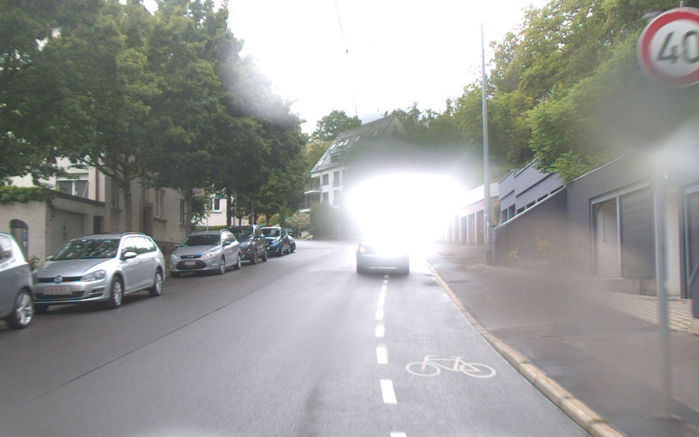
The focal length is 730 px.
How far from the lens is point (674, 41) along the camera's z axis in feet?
19.1

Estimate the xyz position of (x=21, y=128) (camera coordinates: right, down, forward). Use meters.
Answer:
(-8.09, -2.12, 17.67)

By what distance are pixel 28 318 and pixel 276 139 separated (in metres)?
26.3

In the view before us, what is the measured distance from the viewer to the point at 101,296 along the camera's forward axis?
1410cm

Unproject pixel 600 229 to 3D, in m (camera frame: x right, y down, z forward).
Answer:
(8.23, 0.34, 24.20)

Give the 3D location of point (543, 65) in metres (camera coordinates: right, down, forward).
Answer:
(9.24, -6.96, 35.03)

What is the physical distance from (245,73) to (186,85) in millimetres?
7030

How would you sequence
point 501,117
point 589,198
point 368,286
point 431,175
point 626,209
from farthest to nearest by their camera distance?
point 431,175, point 501,117, point 589,198, point 626,209, point 368,286

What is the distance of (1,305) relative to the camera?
11.0 m

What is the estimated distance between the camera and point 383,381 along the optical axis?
7375 millimetres

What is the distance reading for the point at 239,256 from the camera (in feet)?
91.5

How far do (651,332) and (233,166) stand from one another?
26675 millimetres

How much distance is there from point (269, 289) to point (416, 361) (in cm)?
958

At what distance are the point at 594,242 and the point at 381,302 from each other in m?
11.8

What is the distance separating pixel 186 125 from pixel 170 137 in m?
2.13

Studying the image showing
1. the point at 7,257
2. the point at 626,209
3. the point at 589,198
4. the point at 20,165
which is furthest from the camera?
the point at 589,198

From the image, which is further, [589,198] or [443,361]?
[589,198]

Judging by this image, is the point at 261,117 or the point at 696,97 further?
the point at 261,117

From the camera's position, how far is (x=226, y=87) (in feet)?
99.5

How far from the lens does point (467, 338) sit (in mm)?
10405

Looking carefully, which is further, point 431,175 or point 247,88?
point 431,175

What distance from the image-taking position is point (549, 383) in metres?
7.03

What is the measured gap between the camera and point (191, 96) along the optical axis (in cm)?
2420
